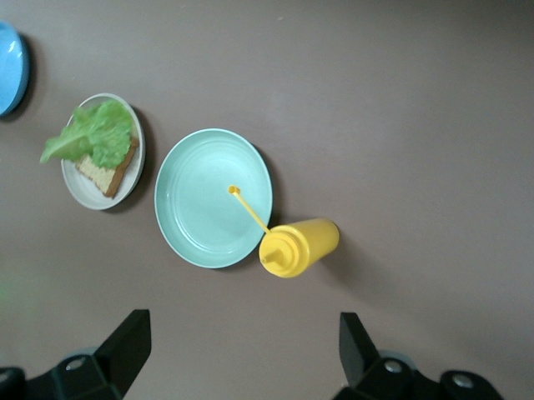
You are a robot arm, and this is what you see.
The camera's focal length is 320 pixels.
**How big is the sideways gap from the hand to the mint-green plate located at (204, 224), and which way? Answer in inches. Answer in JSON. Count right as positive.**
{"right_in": -3.2}

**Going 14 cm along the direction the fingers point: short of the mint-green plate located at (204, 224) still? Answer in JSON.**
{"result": true}

